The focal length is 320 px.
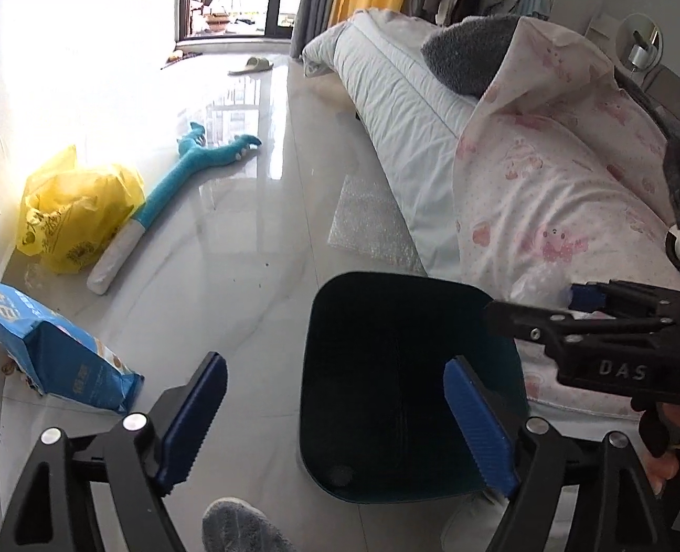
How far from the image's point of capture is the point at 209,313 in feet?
1.88

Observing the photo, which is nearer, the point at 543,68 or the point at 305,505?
the point at 543,68

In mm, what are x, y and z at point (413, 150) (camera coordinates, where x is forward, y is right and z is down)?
(500, 122, -209)

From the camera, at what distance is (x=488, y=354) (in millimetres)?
342

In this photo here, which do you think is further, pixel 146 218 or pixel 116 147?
pixel 116 147

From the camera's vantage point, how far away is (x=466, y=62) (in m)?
0.33

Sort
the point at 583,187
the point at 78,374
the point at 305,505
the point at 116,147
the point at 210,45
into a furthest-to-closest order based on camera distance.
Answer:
the point at 210,45, the point at 116,147, the point at 305,505, the point at 78,374, the point at 583,187

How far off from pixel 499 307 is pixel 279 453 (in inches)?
17.05

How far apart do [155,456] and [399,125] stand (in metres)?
0.60

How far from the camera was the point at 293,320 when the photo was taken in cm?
60.0

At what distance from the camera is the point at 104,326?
0.50 metres

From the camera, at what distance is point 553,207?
0.884 ft

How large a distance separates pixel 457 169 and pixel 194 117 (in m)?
1.02

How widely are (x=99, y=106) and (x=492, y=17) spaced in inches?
45.88

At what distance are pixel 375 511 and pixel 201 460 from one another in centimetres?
28.8

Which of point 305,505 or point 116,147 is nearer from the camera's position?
point 305,505

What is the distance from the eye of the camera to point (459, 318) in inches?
14.54

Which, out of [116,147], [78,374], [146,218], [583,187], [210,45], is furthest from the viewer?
[210,45]

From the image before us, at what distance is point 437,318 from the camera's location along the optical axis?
0.38 meters

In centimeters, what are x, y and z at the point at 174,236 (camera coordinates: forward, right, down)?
(66.3, -37.5, -9.0)

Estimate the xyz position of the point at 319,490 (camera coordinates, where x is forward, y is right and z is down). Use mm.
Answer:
(425, -31, 336)

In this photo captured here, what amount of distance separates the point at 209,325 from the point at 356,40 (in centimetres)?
89.0

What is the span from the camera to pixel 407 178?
52.1 cm
